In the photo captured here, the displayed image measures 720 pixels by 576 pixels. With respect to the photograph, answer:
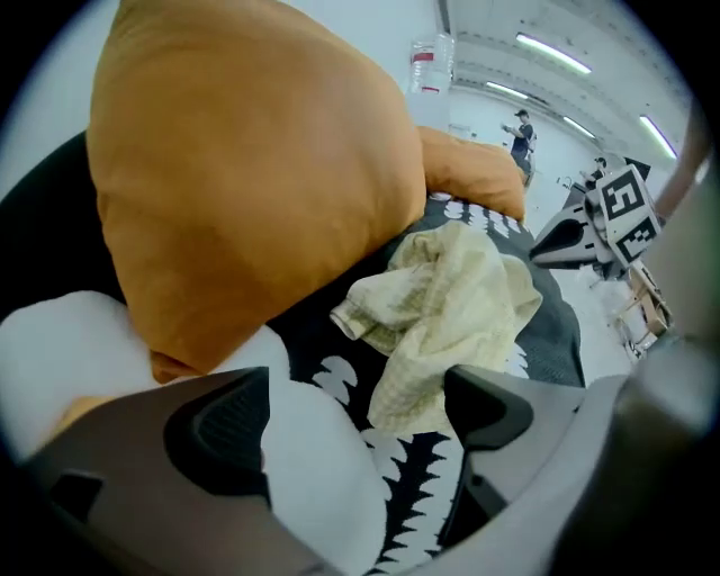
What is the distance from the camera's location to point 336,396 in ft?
0.53

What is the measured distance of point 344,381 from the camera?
0.17 metres

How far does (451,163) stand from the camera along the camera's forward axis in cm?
41.2

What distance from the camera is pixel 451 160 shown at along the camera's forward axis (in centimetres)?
41.3

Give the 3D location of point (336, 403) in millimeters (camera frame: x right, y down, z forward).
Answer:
(-22, 121, 157)

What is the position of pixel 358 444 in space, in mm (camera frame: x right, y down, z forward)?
(1, 148, 126)

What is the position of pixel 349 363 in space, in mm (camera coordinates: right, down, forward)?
(-10, 86, 183)

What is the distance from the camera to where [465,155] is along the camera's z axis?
1.351ft

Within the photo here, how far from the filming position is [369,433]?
135 millimetres

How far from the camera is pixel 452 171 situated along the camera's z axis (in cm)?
41.3

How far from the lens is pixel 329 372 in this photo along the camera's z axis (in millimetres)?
177

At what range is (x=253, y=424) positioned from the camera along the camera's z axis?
8.4 cm
